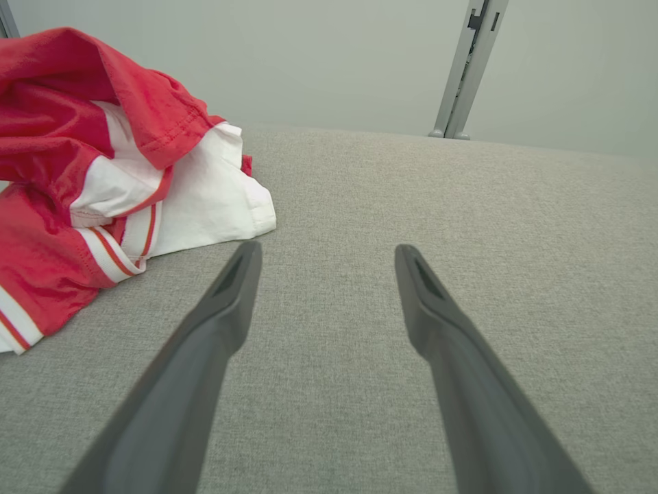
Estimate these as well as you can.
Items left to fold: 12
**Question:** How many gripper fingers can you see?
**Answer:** I can see two gripper fingers.

**Question:** how far away is the spot at (292, 426) from the camera in this shot
**Answer:** 0.183 meters.

**Question:** Does the spot near (77, 184) fall at a range of less than 0.35 meters from the camera?
**Answer:** Yes.

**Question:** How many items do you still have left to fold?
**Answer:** I have 12 items left to fold.

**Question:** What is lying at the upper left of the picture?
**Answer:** Crumpled red and white fabric

**Question:** How far away from the viewer does the spot at (401, 431) sit?
**Answer:** 0.187 meters.

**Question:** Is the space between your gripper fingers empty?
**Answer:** Yes, there is nothing held between my fingers.

